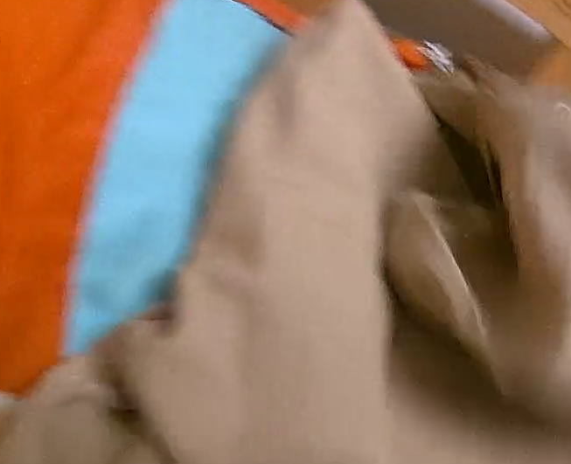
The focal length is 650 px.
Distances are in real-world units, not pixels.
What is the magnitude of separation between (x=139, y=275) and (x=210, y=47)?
0.12m

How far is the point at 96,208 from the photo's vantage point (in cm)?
22.0

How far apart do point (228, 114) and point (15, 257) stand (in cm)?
11.0

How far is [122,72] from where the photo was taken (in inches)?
10.05

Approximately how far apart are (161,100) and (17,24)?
0.07 metres

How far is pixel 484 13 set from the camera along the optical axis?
1.276 ft

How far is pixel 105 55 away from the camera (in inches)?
10.06

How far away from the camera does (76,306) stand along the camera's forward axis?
197 millimetres

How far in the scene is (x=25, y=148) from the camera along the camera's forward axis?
0.22 meters

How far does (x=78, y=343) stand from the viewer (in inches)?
7.47

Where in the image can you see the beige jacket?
[407, 364]

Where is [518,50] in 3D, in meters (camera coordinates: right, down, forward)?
(0.149, -0.126, 0.400)

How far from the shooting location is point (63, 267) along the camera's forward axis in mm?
203

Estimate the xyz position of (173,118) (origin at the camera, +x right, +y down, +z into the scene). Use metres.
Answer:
(-0.046, -0.046, 0.254)
